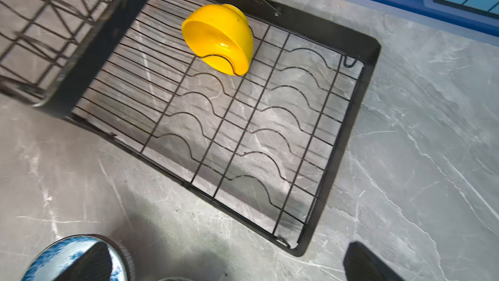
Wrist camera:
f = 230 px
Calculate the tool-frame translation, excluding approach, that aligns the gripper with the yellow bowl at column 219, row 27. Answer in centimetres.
1.1 centimeters to the left and 5.5 centimeters up to line up with the yellow bowl.
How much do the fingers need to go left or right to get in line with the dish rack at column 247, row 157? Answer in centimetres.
Probably 2.7 centimeters to the right.
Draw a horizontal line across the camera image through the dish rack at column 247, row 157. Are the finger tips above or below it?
The finger tips appear below the dish rack at column 247, row 157 in the camera image.
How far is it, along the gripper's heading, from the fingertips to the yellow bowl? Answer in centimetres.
The yellow bowl is 25.1 centimeters ahead.
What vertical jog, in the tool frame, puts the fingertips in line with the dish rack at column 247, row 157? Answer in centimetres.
The up/down move of the end effector in its own frame that lines it up with the dish rack at column 247, row 157 is 11.6 centimeters down.
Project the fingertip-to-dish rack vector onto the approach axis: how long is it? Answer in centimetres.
Approx. 22.9 centimeters.
